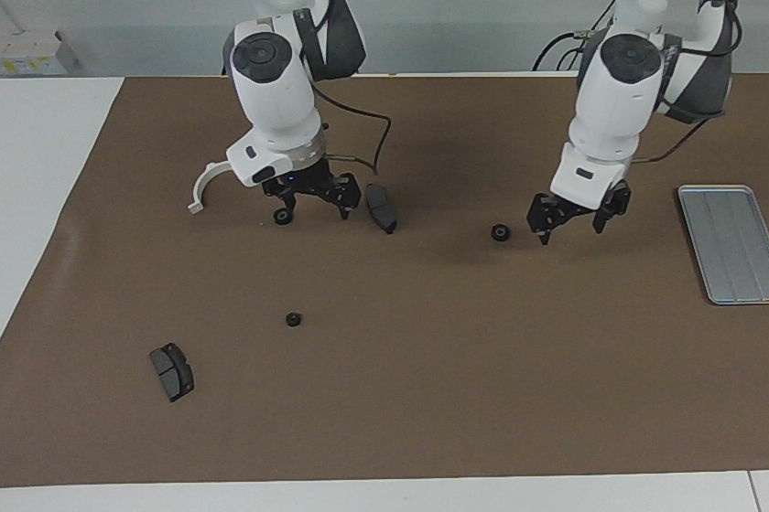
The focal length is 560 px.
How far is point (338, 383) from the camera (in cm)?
85.2
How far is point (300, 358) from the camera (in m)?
0.872
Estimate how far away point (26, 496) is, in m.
0.758
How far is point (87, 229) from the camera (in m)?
0.992
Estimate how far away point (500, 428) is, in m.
0.818
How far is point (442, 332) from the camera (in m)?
0.902
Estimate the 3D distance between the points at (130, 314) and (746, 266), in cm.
103.1
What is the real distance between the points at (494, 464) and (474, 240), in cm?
36.3
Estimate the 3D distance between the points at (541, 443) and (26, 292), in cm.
86.4
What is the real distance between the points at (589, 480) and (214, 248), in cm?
71.1
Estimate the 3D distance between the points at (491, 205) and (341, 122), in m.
0.364
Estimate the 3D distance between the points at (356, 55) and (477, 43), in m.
1.263
